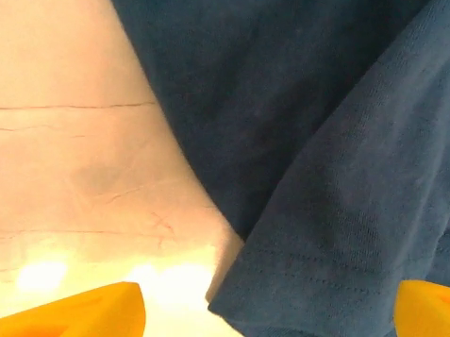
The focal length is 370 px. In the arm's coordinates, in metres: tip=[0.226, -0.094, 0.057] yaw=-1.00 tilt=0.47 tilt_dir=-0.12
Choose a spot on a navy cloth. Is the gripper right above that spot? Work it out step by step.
Navy cloth: pixel (323, 67)
Spot straight below the gripper: (240, 258)
Error right in the picture ~ 0.030 m
Error up in the picture ~ 0.063 m
Picture right, in the arm's axes = (cos(yaw), sin(yaw)) = (cos(-1.00), sin(-1.00)) = (0.540, -0.841)
Picture up, in the arm's axes = (-sin(yaw), cos(yaw)) = (0.841, 0.540)
Move = error right * picture right + error up * picture up = 0.030 * (0.540, -0.841) + 0.063 * (0.841, 0.540) = (0.069, 0.009) m
Goal = tip + move = (0.226, -0.094) + (0.069, 0.009) = (0.295, -0.085) m
Distance to move = sqrt(0.069**2 + 0.009**2) = 0.070 m
Lined up (within 0.02 m)? 0.070 >= 0.02, so no
